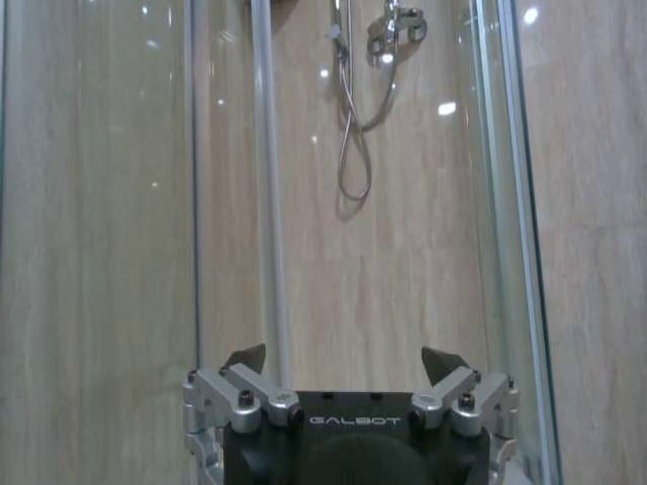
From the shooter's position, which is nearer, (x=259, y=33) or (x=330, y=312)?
(x=259, y=33)

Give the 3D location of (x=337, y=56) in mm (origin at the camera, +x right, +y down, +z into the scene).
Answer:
(40, -512, 1171)

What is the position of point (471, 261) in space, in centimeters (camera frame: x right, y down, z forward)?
(44.2, 2.8, 100.2)

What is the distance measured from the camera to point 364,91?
3.759 ft

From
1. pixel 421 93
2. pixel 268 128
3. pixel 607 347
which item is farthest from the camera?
pixel 421 93

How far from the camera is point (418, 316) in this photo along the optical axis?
1028mm

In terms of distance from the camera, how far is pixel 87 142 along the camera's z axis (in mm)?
591

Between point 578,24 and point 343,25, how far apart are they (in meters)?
0.72

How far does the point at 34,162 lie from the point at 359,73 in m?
0.93

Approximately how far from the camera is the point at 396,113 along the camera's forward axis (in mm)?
1110

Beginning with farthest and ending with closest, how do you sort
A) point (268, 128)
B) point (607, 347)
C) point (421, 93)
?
1. point (421, 93)
2. point (607, 347)
3. point (268, 128)

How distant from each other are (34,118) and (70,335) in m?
0.27

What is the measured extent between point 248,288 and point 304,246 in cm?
21.8

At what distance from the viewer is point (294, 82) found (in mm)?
1213

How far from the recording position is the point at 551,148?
96.7 centimetres

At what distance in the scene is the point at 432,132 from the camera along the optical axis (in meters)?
1.07

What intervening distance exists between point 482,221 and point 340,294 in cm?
47.1

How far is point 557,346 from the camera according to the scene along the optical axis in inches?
35.95

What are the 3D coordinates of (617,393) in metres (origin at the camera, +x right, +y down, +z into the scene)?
(0.769, 0.286, 0.869)

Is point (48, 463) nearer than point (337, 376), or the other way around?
point (48, 463)

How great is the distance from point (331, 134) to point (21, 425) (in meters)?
0.95

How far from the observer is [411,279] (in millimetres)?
1045

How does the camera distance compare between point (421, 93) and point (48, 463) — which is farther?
point (421, 93)
